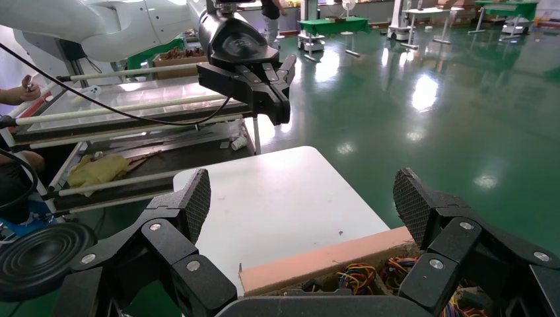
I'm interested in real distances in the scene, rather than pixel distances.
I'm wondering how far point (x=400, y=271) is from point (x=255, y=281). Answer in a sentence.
That's roughly 8.0 inches.
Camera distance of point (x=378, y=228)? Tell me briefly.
32.1 inches, roughly.
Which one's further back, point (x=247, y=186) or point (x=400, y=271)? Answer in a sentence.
That's point (x=247, y=186).
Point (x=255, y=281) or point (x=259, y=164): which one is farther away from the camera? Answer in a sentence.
That would be point (x=259, y=164).
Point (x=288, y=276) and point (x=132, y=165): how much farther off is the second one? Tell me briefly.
Roughly 45.6 inches farther from the camera.
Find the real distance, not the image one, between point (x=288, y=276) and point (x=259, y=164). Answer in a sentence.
My estimate is 28.6 inches.
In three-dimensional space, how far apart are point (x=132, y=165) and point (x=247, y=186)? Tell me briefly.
35.4 inches or so.
